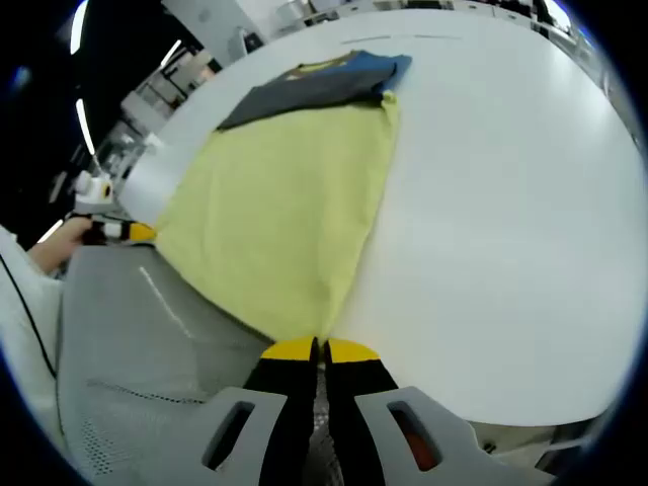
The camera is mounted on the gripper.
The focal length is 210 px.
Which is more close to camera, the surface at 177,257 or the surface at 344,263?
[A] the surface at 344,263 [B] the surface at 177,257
[A] the surface at 344,263
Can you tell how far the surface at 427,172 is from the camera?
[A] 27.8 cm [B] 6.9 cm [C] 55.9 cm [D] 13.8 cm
[D] 13.8 cm
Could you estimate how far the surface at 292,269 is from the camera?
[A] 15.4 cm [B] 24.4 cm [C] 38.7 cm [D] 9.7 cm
[A] 15.4 cm
